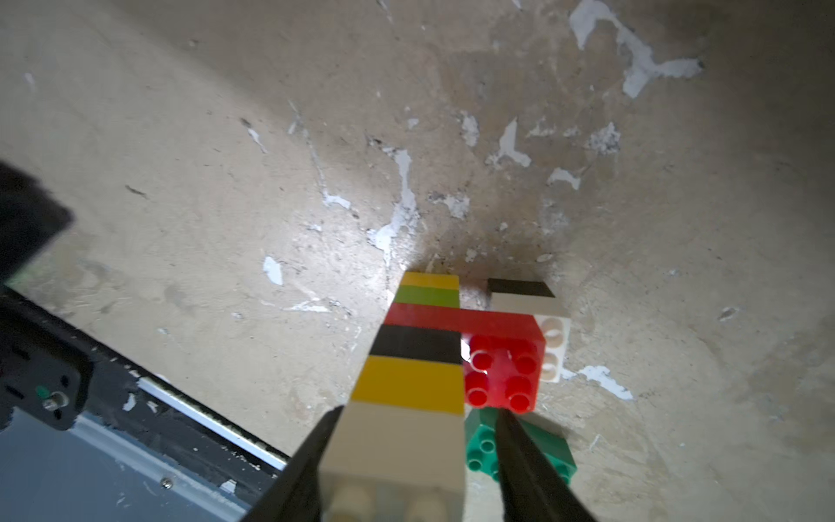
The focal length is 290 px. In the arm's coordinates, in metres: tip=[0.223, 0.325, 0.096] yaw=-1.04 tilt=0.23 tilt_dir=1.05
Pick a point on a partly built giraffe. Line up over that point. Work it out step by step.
Partly built giraffe: pixel (415, 343)
Spot straight below the gripper: (433, 311)
Gap right in the picture ≈ -0.003 m
Gap up in the picture ≈ 0.019 m (measured parallel to the ground, though from here the point appears below the landing spot)
Picture right, in the arm's axes = (cos(yaw), sin(yaw)) = (cos(-1.04), sin(-1.04)) = (0.506, -0.862)
Picture up, in the arm's axes = (-sin(yaw), cos(yaw)) = (0.862, 0.506)
Move = gap right · picture right + gap up · picture up = -0.003 · (0.506, -0.862) + 0.019 · (0.862, 0.506) = (0.015, 0.012) m
New position = tip + move = (0.223, 0.325) + (0.015, 0.012) = (0.238, 0.337) m
Length of the move = √(0.015² + 0.012²) = 0.019 m
Already lined up (within 0.02 m)? 0.019 < 0.02, so yes
